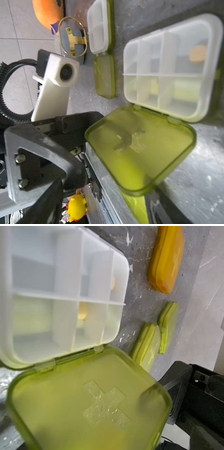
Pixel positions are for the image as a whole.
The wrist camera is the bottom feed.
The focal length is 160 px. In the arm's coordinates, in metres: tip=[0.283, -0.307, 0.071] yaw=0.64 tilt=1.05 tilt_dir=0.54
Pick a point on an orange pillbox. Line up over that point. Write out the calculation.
Orange pillbox: at (166, 254)
Going straight down, the gripper lands at: (56, 399)
Offset right in the image ≈ 0.166 m
Offset up in the image ≈ 0.084 m
Image right, in the arm's axes = (cos(yaw), sin(yaw)) = (cos(0.64), sin(0.64)) = (0.802, 0.597)
Image up, in the arm's axes = (-sin(yaw), cos(yaw)) = (-0.597, 0.802)
Move = offset right * image right + offset up * image up = 0.166 * (0.802, 0.597) + 0.084 * (-0.597, 0.802) = (0.083, 0.166) m
Target = tip + move = (0.283, -0.307) + (0.083, 0.166) = (0.366, -0.141) m
Distance to move = sqrt(0.083^2 + 0.166^2) = 0.186 m
Lined up already (within 0.02 m)? 0.186 >= 0.02, so no
